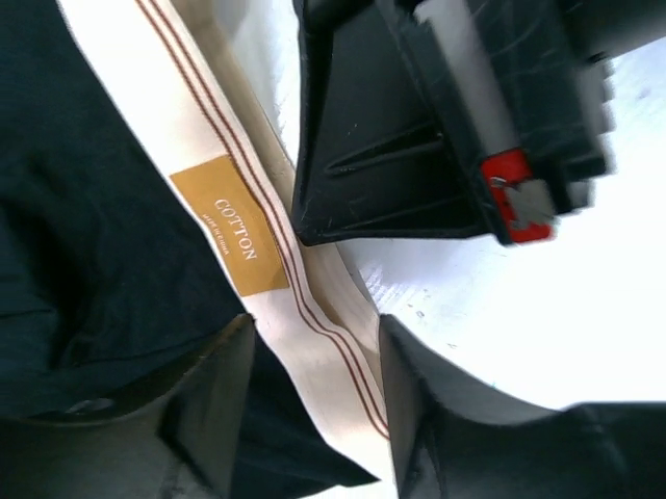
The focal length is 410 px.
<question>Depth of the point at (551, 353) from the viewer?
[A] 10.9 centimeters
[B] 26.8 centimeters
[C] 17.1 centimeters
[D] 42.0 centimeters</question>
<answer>C</answer>
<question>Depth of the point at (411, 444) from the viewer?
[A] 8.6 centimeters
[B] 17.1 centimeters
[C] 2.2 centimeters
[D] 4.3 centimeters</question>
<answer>A</answer>
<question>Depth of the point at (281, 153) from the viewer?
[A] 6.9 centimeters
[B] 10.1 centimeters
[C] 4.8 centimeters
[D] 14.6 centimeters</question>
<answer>D</answer>
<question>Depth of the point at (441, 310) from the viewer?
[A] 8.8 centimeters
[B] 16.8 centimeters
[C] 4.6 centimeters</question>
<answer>B</answer>
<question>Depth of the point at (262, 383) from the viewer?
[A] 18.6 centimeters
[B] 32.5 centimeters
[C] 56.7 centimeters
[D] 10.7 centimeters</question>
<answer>A</answer>
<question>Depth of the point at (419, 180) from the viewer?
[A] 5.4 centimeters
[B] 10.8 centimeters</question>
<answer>B</answer>
